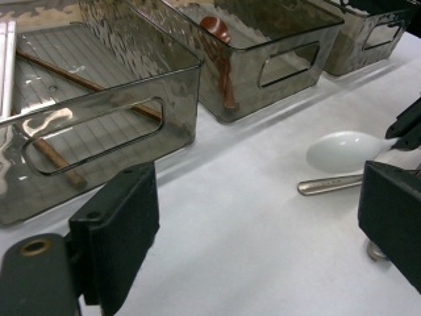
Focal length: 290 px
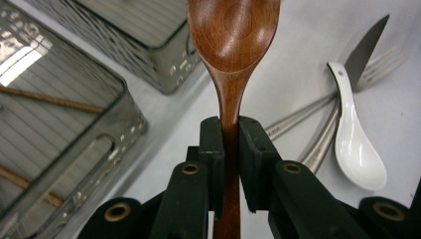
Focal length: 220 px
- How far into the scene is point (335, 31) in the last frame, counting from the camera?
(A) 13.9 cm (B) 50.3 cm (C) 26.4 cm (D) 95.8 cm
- (C)
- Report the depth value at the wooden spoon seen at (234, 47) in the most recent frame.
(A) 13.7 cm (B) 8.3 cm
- (B)
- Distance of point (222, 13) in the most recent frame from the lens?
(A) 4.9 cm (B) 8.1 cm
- (B)
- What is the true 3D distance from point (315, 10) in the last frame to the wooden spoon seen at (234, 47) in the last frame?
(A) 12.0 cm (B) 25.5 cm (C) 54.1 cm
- (B)
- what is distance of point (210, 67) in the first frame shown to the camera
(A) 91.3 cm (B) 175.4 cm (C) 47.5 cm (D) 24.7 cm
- (D)
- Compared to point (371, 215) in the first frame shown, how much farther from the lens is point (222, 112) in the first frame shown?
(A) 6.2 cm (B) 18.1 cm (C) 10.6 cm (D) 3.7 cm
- (B)
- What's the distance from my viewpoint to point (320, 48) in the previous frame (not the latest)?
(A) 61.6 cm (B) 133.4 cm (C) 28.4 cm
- (C)
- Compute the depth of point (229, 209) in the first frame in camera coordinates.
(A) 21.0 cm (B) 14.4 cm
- (A)
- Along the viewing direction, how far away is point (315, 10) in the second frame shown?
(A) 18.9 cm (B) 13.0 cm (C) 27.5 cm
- (C)
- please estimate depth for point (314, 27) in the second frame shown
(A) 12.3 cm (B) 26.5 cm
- (B)
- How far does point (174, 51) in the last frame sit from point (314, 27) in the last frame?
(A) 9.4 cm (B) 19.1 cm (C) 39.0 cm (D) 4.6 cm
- (B)
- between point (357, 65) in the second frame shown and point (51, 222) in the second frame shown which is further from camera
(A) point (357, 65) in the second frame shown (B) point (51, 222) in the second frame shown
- (A)
